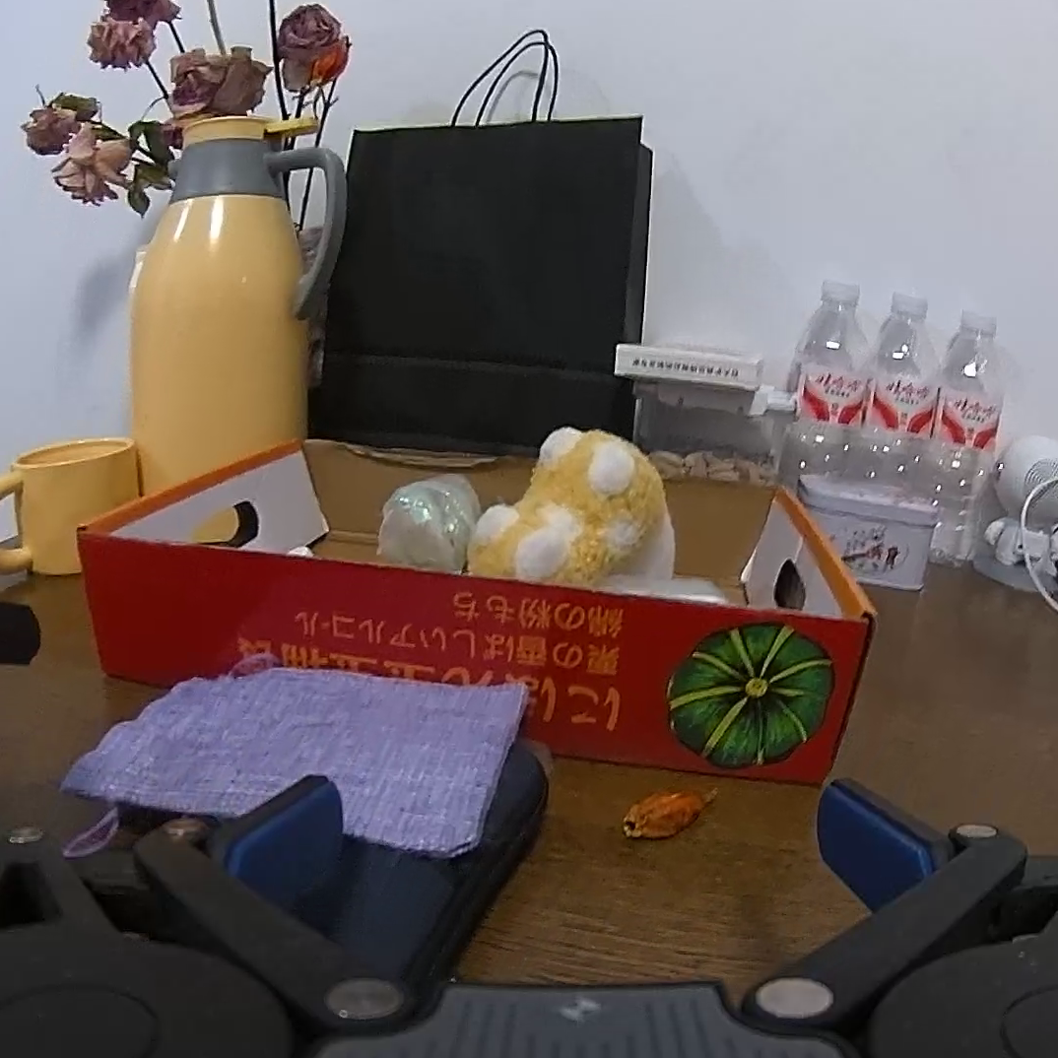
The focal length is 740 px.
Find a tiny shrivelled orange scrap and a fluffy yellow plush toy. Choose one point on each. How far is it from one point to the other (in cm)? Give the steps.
Tiny shrivelled orange scrap: pixel (663, 816), depth: about 23.1 cm
Fluffy yellow plush toy: pixel (571, 521), depth: about 30.7 cm
Offset across the image: about 10.9 cm
Depth offset = 30.7 - 23.1 = 7.6 cm
Distance = sqrt(offset across the image^2 + depth offset^2) = sqrt(10.9^2 + 7.6^2) = 13.3 cm
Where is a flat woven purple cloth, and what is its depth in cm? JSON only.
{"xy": [325, 748], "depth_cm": 20.3}
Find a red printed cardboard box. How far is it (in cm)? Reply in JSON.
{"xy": [422, 646], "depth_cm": 25.8}
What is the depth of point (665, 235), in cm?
57.5
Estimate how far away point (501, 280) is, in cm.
51.1
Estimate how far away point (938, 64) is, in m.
0.462
